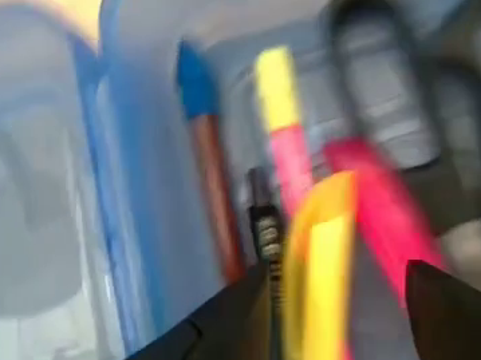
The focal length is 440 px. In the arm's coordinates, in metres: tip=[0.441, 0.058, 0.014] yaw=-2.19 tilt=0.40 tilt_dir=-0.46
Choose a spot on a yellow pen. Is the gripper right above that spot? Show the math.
Yellow pen: at (316, 291)
Going straight down, the gripper lands at: (334, 276)
Offset right in the image ≈ -0.005 m
Offset up in the image ≈ -0.003 m
Image right, in the arm's axes = (cos(yaw), sin(yaw)) = (cos(-2.19), sin(-2.19)) = (-0.580, -0.814)
Image up, in the arm's axes = (-sin(yaw), cos(yaw)) = (0.814, -0.580)
Move = offset right × image right + offset up × image up = -0.005 × (-0.580, -0.814) + (-0.003) × (0.814, -0.580) = (0.000, 0.006) m
Target = tip + move = (0.441, 0.058) + (0.000, 0.006) = (0.441, 0.064) m
Distance to move = √(0.000² + 0.006²) = 0.006 m
Lined up (within 0.02 m)? 0.006 < 0.02, so yes
